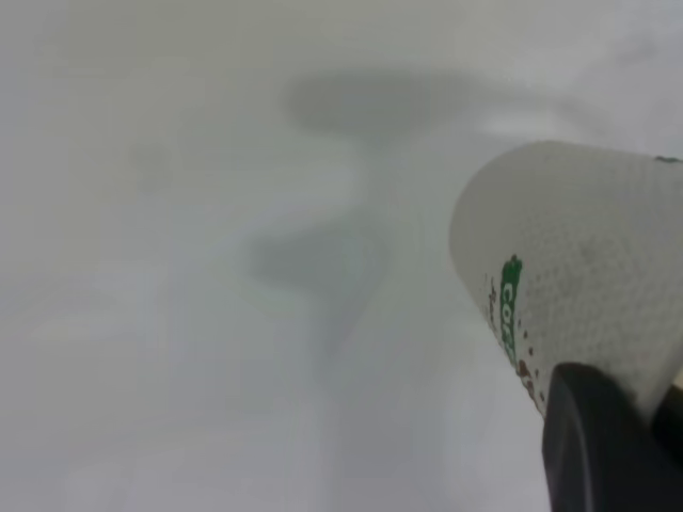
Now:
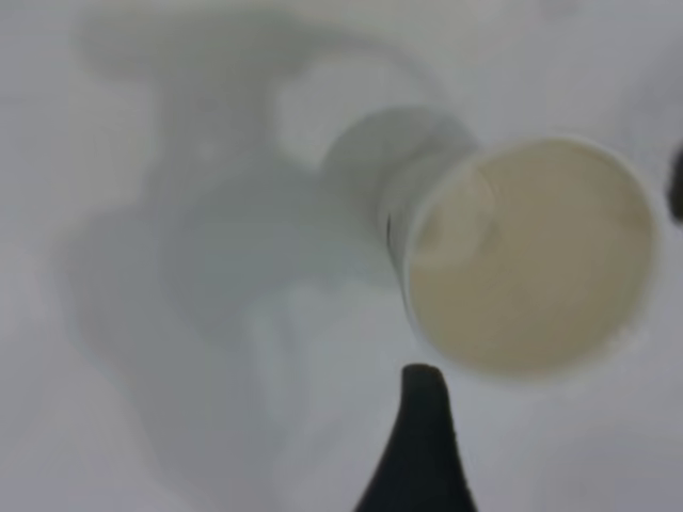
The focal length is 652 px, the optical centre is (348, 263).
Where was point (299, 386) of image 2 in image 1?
[367, 428]
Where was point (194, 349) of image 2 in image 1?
[269, 383]
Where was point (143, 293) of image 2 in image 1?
[225, 328]
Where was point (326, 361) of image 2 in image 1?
[393, 404]
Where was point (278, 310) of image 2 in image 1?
[346, 351]
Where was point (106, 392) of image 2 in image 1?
[191, 418]
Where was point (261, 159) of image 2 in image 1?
[332, 206]
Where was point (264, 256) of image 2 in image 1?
[334, 298]
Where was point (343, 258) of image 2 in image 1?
[410, 302]
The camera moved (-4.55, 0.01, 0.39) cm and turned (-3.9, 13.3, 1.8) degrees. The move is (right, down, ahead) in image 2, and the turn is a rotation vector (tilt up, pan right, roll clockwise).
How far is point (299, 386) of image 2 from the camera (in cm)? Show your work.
Same point in image 1: (367, 428)
Lens distortion: small
With the camera's turn undone = (367, 428) rotated by (3.9, -13.3, -1.8) degrees = (219, 386)
Disparity in x = 219 - 299 = -80 px
Pixels from centre = 219 - 348 = -129 px
Depth = (focal length * move right - pixels from centre * move ahead) / disparity = (652 * (-4.55) - (-129) * 0.39) / (-80) = (-2966.6 - (-50.31)) / (-80) = -2916.29 / (-80) = 36.5 cm
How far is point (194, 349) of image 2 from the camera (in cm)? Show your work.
Same point in image 1: (269, 383)
Lens distortion: small
With the camera's turn undone = (269, 383) rotated by (3.9, -13.3, -1.8) degrees = (113, 348)
Disparity in x = 113 - 194 = -81 px
Pixels from centre = 113 - 348 = -235 px
Depth = (focal length * move right - pixels from centre * move ahead) / disparity = (652 * (-4.55) - (-235) * 0.39) / (-81) = (-2966.6 - (-91.65)) / (-81) = -2874.95 / (-81) = 35.5 cm
